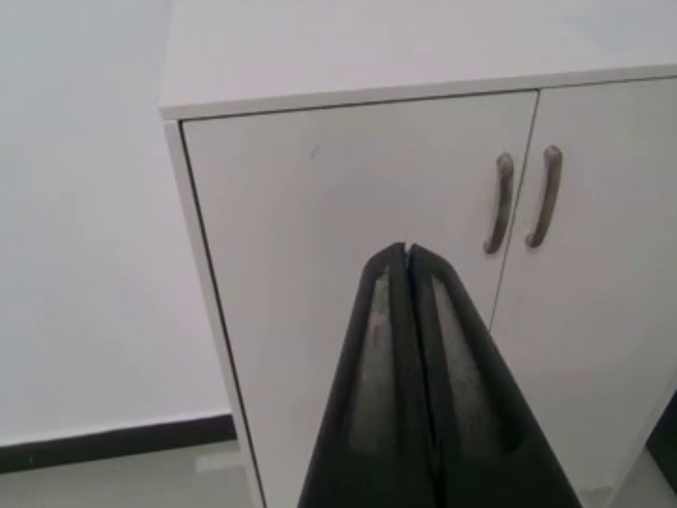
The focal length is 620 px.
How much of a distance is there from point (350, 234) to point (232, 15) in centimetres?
22.9

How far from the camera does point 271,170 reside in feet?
1.58

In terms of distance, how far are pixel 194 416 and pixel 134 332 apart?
0.24m

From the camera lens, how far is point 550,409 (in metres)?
0.77

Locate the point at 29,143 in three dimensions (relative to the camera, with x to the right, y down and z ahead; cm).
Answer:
(-37.8, -13.3, 77.4)

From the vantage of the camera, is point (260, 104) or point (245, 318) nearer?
point (260, 104)

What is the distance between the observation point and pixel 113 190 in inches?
32.63

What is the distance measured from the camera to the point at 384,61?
0.49 meters

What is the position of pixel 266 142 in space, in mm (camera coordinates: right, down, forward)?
(-54, -82, 466)

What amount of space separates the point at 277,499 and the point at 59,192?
489 millimetres

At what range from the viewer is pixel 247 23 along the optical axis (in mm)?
558

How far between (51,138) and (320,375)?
0.44 metres

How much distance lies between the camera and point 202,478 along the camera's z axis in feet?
3.74

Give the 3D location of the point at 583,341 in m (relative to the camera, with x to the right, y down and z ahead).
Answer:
(0.279, 0.100, 0.694)

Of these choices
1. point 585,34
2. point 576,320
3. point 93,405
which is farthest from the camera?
point 93,405

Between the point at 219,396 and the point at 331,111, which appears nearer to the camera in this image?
the point at 331,111

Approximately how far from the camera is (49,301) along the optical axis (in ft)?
3.04

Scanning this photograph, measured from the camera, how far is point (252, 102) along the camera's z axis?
0.45 meters

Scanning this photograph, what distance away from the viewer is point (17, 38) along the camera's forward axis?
70.0 cm

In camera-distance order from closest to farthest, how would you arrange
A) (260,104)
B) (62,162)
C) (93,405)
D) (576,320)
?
1. (260,104)
2. (576,320)
3. (62,162)
4. (93,405)

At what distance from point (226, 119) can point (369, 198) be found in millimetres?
133

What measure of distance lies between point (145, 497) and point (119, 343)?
0.32 meters

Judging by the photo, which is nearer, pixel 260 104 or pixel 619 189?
pixel 260 104
